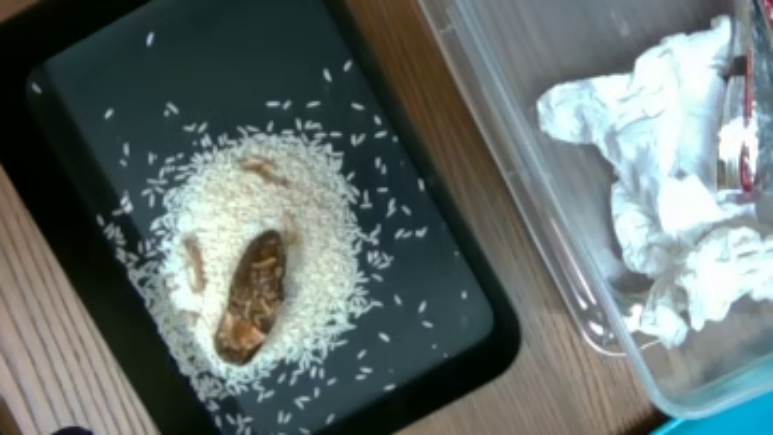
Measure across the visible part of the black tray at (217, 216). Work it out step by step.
Real size ~ 19.2 cm
Edges: (80, 294), (401, 114)
Size in pixels = sqrt((401 - 80)**2 + (294 - 114)**2) = 368 px
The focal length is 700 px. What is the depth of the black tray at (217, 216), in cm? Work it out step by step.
Distance = focal length * real size / size in pixels = 700 * 19.2 / 368 = 36.5 cm
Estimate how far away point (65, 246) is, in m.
0.359
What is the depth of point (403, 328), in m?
0.387
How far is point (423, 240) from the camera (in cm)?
38.4
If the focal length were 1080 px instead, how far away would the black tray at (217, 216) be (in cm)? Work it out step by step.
Distance = focal length * real size / size in pixels = 1080 * 19.2 / 368 = 56.3 cm
